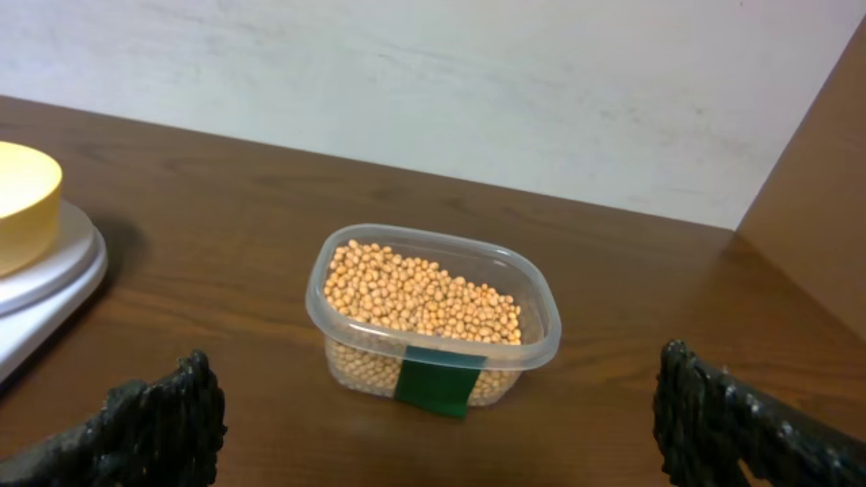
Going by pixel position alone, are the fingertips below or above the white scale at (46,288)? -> In the picture, the fingertips are below the white scale at (46,288).
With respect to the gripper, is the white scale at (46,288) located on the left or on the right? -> Should be left.
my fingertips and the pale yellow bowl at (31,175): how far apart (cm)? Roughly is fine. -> Looks like 33 cm.
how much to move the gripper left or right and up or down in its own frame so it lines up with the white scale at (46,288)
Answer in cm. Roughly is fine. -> You'd move 23 cm left and 7 cm down.
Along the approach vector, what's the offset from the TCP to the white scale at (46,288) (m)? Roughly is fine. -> About 0.16 m along the axis.
